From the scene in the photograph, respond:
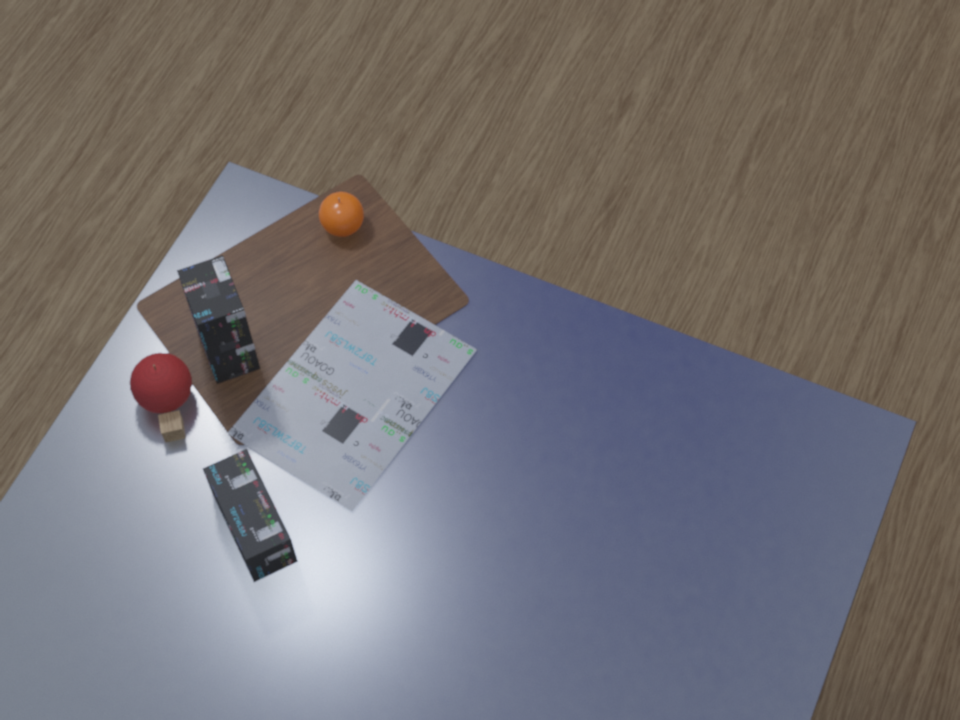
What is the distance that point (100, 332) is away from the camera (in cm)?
308.2

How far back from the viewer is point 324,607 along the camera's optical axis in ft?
6.291

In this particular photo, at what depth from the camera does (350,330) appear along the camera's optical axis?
2118 millimetres

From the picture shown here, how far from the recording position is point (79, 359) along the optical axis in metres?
3.051

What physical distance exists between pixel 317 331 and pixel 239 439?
0.642 feet

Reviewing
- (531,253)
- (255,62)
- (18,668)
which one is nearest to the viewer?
(18,668)

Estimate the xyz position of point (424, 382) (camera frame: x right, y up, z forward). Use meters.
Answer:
(-0.077, -0.031, 2.076)

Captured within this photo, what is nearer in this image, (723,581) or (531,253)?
(723,581)

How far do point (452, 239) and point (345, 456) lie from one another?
1237 mm

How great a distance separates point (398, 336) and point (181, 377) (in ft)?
1.011

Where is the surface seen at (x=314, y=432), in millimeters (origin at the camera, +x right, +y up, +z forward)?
(-225, -99, 2039)

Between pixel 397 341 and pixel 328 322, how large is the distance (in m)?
0.104

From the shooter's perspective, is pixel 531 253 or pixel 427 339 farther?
pixel 531 253

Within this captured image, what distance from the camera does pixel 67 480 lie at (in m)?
2.009

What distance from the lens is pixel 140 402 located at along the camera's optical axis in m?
2.015

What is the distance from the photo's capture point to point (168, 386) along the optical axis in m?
2.002

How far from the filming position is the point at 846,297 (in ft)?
10.198
